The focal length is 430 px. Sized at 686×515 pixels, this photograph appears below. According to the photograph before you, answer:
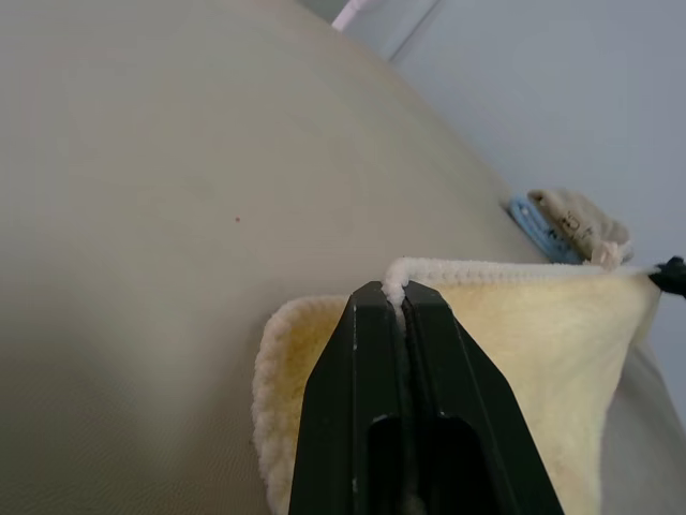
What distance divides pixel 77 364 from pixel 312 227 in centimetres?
13.4

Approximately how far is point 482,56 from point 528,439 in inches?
37.76

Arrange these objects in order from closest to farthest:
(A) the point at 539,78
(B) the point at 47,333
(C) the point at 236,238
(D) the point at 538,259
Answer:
(B) the point at 47,333 < (C) the point at 236,238 < (D) the point at 538,259 < (A) the point at 539,78

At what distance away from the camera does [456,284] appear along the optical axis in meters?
0.12

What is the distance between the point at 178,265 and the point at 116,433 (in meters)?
0.06

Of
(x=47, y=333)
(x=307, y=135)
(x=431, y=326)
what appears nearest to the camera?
(x=431, y=326)

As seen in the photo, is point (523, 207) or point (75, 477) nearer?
point (75, 477)

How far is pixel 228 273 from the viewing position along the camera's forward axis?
158 millimetres

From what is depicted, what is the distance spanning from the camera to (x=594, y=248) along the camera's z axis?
1.823ft

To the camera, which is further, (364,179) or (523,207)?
(523,207)

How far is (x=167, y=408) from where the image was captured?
108 mm

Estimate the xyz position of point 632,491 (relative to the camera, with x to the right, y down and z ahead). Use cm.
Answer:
(17.6, 14.1, 25.3)

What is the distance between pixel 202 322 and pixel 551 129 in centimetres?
88.3

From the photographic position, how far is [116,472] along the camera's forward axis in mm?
93

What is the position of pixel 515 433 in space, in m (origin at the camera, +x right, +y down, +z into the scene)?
(0.025, 0.025, 0.060)

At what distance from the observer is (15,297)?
0.346 ft

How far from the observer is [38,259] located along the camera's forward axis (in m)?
0.12

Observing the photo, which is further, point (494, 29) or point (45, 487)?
point (494, 29)

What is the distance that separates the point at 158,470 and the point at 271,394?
31 millimetres

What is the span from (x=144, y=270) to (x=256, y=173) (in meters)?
0.10

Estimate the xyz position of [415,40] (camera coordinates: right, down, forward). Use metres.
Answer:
(0.160, -0.484, 0.926)

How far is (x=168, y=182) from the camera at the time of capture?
173 millimetres

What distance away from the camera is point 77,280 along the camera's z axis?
11.9 centimetres
